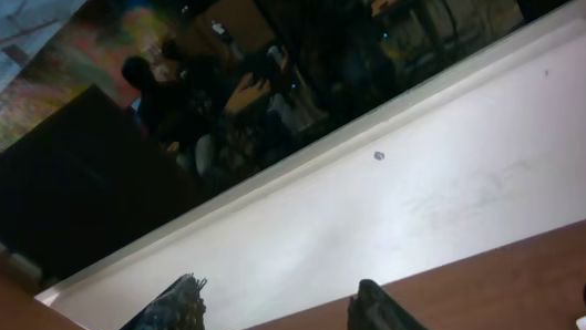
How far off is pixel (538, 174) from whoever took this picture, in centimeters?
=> 64.7
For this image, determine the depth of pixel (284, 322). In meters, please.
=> 0.943
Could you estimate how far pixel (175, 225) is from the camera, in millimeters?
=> 829
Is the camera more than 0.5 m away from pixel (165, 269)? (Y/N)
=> Y
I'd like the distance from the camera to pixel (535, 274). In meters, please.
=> 0.677
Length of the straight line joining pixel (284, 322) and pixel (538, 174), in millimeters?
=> 675
